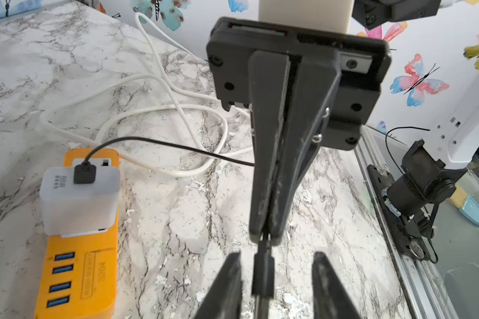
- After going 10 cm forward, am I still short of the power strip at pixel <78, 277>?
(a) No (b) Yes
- a
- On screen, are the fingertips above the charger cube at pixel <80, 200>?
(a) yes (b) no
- b
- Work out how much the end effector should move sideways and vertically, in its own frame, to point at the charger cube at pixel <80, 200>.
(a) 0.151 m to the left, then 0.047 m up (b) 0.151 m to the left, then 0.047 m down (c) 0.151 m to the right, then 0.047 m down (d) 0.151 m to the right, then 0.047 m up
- b
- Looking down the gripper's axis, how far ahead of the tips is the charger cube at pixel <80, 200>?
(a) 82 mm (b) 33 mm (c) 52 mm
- a
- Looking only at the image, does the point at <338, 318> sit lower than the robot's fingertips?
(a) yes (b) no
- a
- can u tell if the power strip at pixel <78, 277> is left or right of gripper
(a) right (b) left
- b
